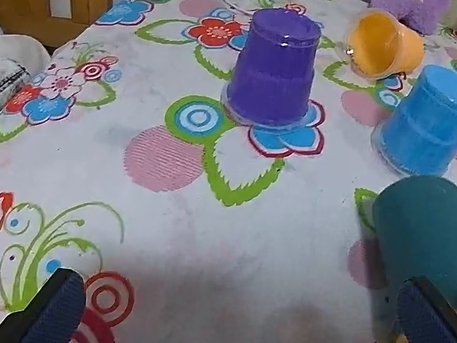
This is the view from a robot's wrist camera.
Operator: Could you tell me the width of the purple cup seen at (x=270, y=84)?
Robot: Around 2.3 in
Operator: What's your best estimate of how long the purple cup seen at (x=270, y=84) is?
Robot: Around 3.6 in
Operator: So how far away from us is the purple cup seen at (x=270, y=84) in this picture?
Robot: Around 10.6 in
